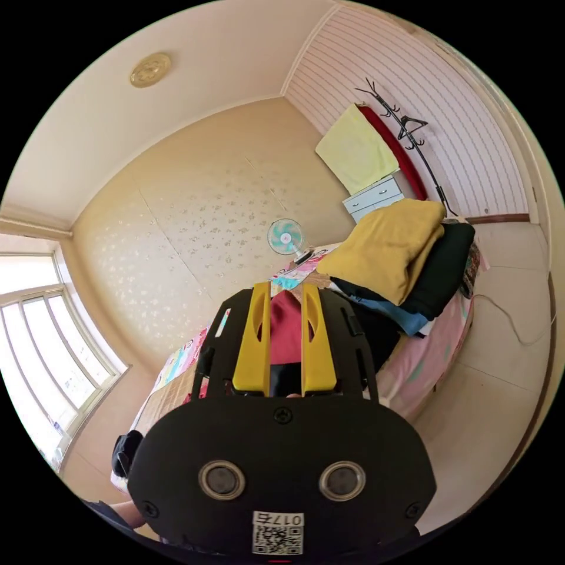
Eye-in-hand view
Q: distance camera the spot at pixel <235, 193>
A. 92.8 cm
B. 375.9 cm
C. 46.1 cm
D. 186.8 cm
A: D
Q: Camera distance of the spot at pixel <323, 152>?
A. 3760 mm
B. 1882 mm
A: B
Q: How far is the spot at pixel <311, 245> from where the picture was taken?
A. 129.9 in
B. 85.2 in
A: B
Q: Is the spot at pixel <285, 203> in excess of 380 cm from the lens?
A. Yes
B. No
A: B
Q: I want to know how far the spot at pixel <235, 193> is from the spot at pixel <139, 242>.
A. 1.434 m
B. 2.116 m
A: A
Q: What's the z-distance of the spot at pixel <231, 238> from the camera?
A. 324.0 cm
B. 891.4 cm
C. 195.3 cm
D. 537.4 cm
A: C
